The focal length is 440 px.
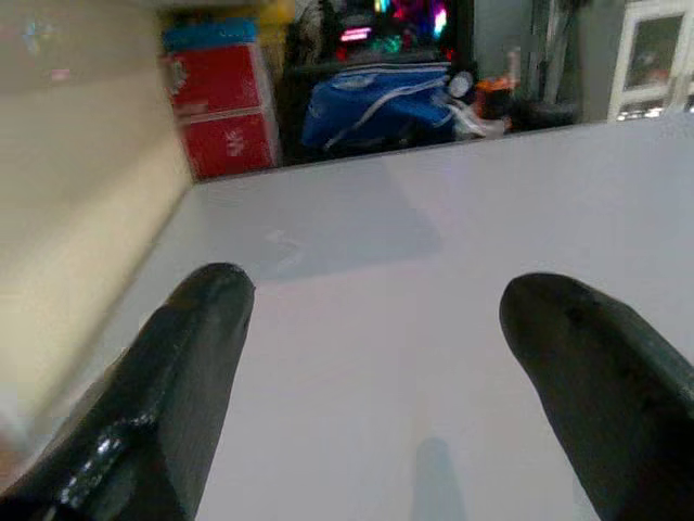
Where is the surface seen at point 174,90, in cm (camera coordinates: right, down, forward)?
(-28.3, -26.9, 71.6)

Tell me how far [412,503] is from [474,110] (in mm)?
808

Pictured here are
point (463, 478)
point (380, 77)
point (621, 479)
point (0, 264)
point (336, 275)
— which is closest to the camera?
point (621, 479)

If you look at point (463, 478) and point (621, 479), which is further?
point (463, 478)

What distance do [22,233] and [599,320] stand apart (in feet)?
1.247

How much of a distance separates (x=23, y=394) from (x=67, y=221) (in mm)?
154

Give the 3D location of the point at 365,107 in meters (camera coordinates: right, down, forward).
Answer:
(0.034, -0.268, 0.799)

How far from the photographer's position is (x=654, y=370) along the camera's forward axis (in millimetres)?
64

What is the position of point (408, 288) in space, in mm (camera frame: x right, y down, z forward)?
(50, 27, 359)

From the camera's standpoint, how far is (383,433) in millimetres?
233

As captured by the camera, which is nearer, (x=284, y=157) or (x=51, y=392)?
(x=51, y=392)

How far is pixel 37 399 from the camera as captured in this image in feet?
0.998

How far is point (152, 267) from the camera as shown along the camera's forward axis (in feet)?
1.546

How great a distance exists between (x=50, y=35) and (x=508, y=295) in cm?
48.7

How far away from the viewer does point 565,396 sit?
0.081 meters

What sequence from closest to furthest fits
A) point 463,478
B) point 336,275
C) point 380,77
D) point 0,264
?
point 463,478 < point 0,264 < point 336,275 < point 380,77

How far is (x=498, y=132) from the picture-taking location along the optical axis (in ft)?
2.707

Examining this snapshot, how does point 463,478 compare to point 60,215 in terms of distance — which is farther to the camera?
point 60,215

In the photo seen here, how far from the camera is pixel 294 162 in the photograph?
0.860 m

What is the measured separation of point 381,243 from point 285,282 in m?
0.107

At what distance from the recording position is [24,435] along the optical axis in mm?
284

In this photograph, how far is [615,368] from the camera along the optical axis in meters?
0.068

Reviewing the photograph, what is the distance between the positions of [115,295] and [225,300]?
407 millimetres
